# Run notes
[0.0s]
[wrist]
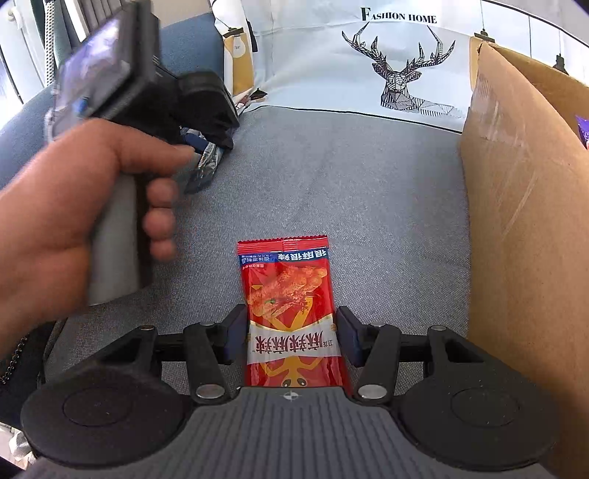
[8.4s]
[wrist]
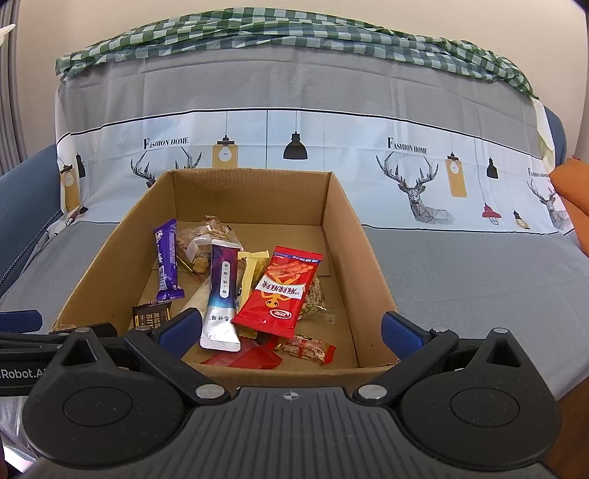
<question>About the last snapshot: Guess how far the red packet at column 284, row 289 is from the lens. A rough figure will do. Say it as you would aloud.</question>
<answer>three hundred five millimetres</answer>
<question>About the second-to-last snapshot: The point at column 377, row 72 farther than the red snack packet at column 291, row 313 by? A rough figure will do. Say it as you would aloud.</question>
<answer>two hundred twenty-six millimetres</answer>
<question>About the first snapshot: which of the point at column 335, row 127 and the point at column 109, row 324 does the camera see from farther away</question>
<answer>the point at column 335, row 127</answer>
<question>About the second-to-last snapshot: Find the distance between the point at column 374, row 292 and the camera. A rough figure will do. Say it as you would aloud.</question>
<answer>one hundred seventy-three millimetres</answer>
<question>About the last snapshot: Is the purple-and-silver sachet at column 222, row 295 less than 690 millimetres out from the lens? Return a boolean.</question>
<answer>true</answer>
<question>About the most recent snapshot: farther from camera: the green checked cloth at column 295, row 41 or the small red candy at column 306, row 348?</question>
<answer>the green checked cloth</answer>
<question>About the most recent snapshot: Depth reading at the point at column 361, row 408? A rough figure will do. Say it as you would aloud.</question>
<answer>fifty-one millimetres</answer>
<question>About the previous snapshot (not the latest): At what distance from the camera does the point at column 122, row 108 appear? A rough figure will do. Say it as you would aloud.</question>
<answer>one hundred six millimetres</answer>
